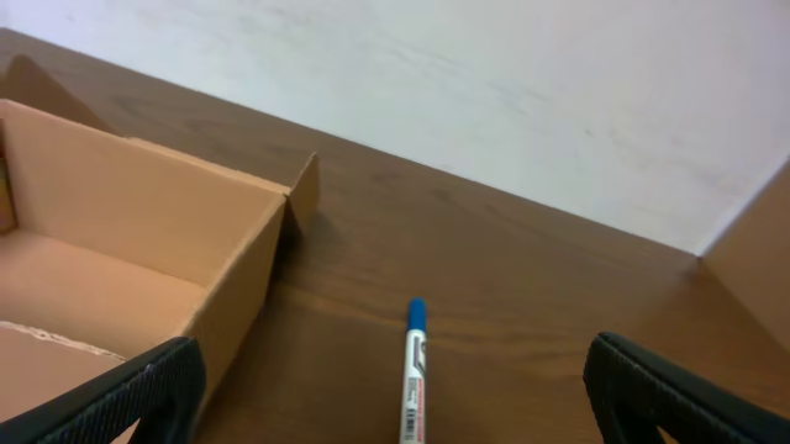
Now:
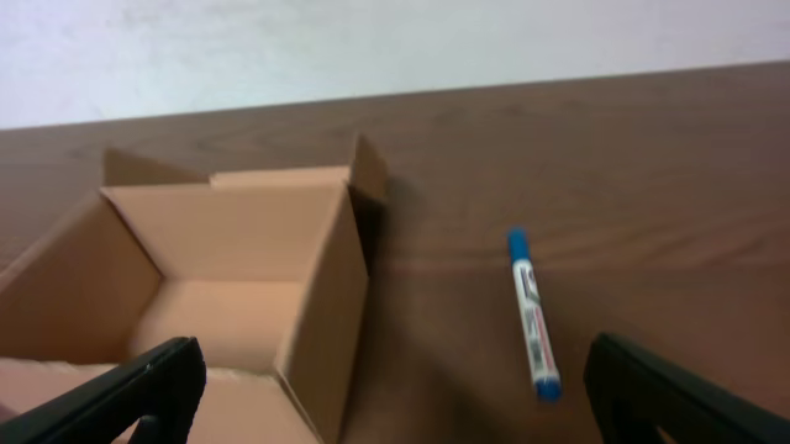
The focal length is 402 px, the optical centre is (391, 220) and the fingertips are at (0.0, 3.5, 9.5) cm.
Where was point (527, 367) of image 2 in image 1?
[398, 433]
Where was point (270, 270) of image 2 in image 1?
[162, 259]
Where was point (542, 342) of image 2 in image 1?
[418, 413]
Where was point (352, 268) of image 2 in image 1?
[258, 284]
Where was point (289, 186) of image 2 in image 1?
[226, 180]
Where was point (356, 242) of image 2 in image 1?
[269, 261]
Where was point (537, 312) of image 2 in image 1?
[420, 383]
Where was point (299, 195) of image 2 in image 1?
[233, 192]
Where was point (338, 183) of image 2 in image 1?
[279, 195]
